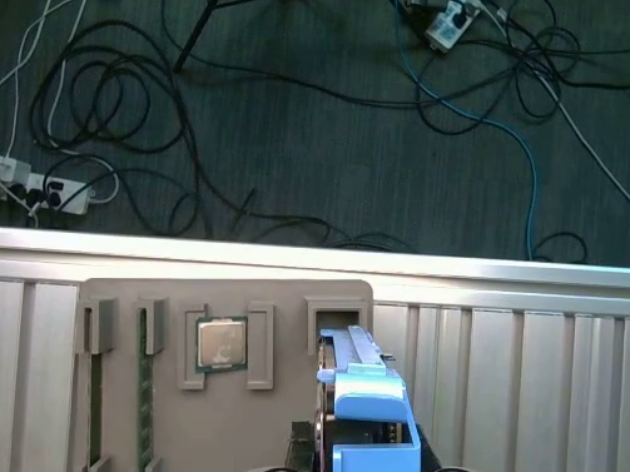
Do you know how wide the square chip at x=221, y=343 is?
About 3.4 cm.

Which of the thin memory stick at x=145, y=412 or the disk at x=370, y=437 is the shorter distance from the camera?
The disk.

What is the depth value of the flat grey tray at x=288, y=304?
About 35.5 cm.

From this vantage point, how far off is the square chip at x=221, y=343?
About 34.4 cm.

